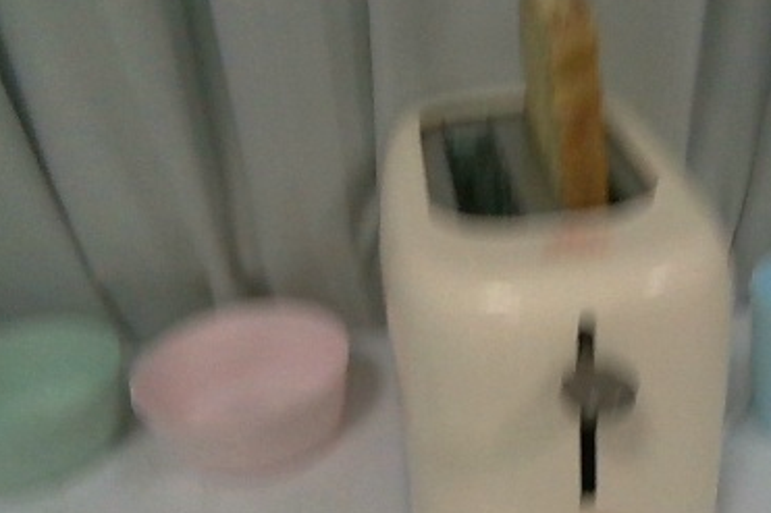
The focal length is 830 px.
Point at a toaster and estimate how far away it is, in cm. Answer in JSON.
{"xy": [562, 335], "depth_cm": 26.8}
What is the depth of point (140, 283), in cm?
50.9
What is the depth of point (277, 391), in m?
0.495
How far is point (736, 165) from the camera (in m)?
0.469
